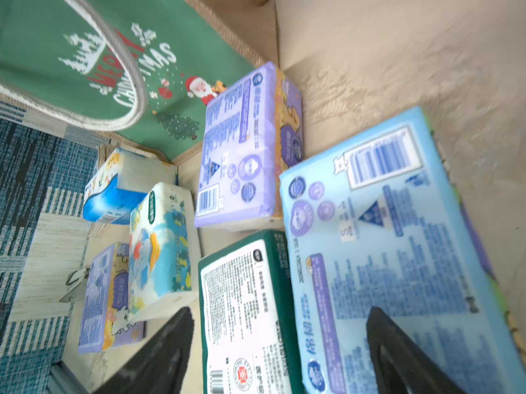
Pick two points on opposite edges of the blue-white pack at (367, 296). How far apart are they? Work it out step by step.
Actual span: about 9.8 cm
Edges: (296, 328), (481, 247)
Span in the image = sqrt((481 - 296)^2 + (328 - 247)^2) = 202 px
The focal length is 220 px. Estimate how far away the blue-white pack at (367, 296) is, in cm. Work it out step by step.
Distance = focal length * actual span / span in the image = 220 * 9.8 / 202 = 10.7 cm
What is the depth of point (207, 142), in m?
0.233
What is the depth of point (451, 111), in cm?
16.1
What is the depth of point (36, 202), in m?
0.605
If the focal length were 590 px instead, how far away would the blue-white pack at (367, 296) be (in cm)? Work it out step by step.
Distance = focal length * actual span / span in the image = 590 * 9.8 / 202 = 28.6 cm
